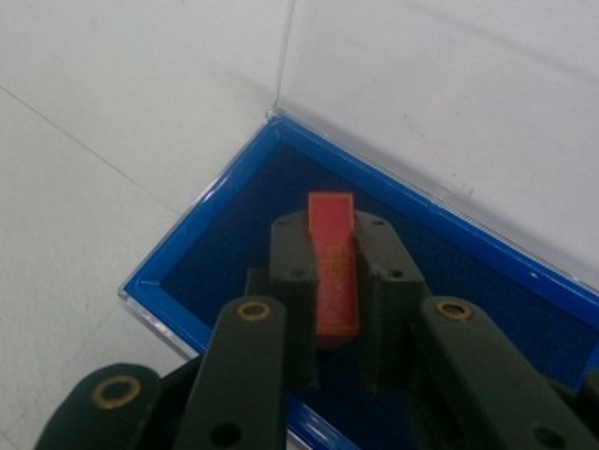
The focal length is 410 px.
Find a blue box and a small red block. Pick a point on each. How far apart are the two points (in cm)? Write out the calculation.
Blue box: at (204, 248), depth: about 13.4 cm
Small red block: at (332, 261), depth: about 9.4 cm
Gap in the image plane: about 3.8 cm
Depth gap = 13.4 - 9.4 = 4.0 cm
Straight-line distance = sqrt(gap in the image plane^2 + depth gap^2) = sqrt(3.8^2 + 4.0^2) = 5.5 cm
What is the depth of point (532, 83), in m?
0.168
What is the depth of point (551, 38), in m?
0.176
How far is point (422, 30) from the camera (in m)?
0.183
